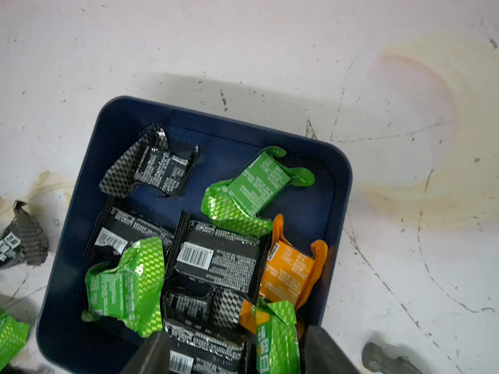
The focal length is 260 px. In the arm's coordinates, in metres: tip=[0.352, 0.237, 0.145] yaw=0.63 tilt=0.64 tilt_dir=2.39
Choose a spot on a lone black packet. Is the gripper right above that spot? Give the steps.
Lone black packet: at (158, 164)
Going straight down, the gripper lands at: (254, 294)
Offset right in the image ≈ -0.083 m
Offset up in the image ≈ 0.094 m
Image right, in the arm's axes = (cos(yaw), sin(yaw)) = (cos(0.63), sin(0.63)) = (0.808, 0.589)
Image up, in the arm's axes = (-sin(yaw), cos(yaw)) = (-0.589, 0.808)
Move = offset right × image right + offset up × image up = -0.083 × (0.808, 0.589) + 0.094 × (-0.589, 0.808) = (-0.122, 0.027) m
New position = tip + move = (0.352, 0.237) + (-0.122, 0.027) = (0.230, 0.264) m
Length of the move = √((-0.122)² + 0.027²) = 0.125 m
Lined up (within 0.02 m)? 0.125 ≥ 0.02, so no
